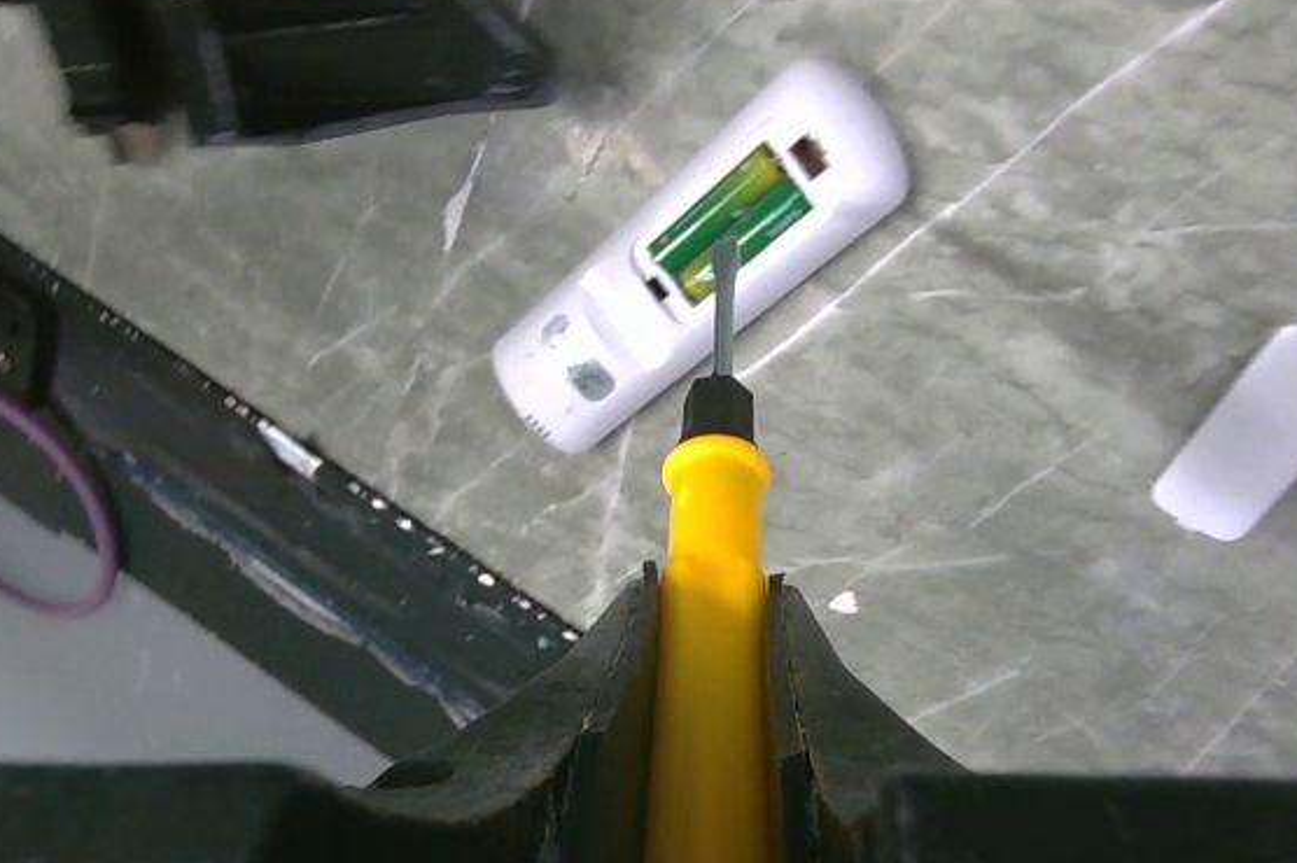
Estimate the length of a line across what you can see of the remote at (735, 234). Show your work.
Actual size ~ 13.7 cm
Edge pixels: (528, 423), (876, 106)
Size in pixels = sqrt((876 - 528)**2 + (423 - 106)**2) = 471 px
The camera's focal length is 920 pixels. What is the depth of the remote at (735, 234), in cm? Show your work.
Distance from the camera = focal length * actual size / size in pixels = 920 * 13.7 / 471 = 26.8 cm
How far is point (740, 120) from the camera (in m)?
0.238
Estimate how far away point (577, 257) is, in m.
0.287
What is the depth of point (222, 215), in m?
0.327
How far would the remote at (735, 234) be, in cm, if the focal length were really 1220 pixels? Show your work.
Distance from the camera = focal length * actual size / size in pixels = 1220 * 13.7 / 471 = 35.5 cm
